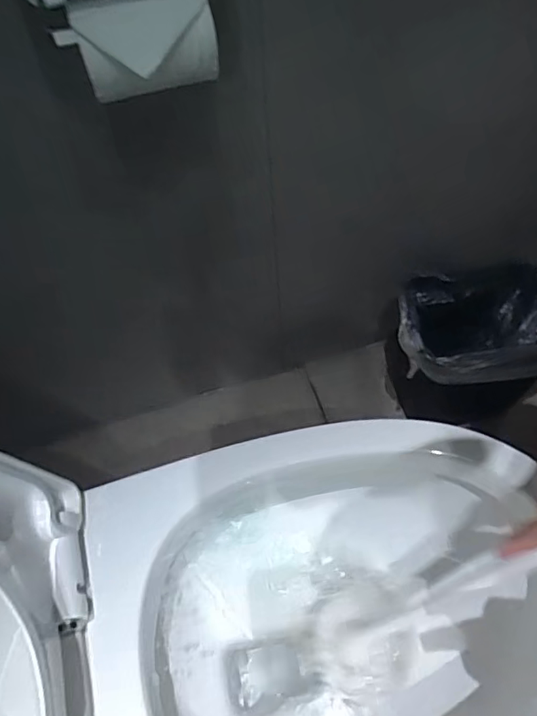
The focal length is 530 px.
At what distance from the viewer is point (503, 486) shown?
522 mm

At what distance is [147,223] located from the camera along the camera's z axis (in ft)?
2.411

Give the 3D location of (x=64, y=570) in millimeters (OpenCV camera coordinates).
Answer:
(-172, 178, 460)

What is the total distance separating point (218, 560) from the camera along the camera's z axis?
0.628 metres

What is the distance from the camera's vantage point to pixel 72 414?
3.217ft

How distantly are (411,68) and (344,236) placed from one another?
294 millimetres

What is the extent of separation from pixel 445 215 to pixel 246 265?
32.3 centimetres

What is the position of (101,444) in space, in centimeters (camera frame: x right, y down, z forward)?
(-29.8, 15.4, 97.1)

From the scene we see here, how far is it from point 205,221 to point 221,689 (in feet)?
1.868

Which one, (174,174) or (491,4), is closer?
(491,4)

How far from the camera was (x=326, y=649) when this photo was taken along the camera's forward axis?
583 millimetres

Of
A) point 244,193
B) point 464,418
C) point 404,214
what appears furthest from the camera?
point 464,418

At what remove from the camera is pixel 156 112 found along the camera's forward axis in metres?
0.532

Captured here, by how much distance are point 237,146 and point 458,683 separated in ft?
2.031

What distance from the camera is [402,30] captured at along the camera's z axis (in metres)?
0.502

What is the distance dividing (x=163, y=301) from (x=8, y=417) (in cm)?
34.6

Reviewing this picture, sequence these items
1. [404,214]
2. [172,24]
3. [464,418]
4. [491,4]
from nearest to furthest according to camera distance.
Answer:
[172,24], [491,4], [404,214], [464,418]

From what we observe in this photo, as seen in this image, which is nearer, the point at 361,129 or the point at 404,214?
the point at 361,129

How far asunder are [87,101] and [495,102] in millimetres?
484

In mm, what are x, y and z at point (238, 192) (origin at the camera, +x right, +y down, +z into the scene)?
(-38, -214, 689)

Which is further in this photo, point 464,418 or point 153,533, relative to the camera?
point 464,418

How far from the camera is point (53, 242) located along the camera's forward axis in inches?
29.91

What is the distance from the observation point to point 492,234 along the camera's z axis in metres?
0.890
